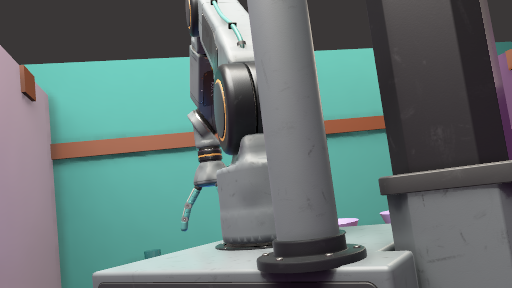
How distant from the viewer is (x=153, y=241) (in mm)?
2071

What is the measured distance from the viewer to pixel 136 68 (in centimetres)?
216.4

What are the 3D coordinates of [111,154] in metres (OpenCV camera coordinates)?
(-0.669, 0.049, 2.080)

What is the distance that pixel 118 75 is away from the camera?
214.0 centimetres

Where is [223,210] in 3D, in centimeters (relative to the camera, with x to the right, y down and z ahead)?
(-3.9, 8.0, 54.3)

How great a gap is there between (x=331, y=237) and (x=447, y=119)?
0.449 ft

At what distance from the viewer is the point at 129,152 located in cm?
208.8

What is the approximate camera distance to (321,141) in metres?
0.362

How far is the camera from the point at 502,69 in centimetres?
232.9

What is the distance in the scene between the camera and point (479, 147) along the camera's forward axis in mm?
356

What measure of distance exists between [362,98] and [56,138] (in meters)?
1.536

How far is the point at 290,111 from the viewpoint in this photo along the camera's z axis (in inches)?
14.06

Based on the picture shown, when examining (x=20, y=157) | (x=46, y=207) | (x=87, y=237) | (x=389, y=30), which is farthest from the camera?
(x=87, y=237)

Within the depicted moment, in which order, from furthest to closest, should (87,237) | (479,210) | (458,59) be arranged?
1. (87,237)
2. (458,59)
3. (479,210)

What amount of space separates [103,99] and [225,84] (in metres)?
1.727

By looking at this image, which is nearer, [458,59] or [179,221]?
[458,59]

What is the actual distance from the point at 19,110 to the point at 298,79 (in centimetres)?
148.8

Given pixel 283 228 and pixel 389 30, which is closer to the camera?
pixel 283 228

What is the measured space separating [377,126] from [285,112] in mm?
2109

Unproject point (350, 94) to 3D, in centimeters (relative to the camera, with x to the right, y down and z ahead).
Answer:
(50.3, -26.4, 239.2)

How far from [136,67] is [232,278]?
6.350ft

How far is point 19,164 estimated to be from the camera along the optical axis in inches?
59.44

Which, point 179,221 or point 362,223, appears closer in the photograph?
point 179,221
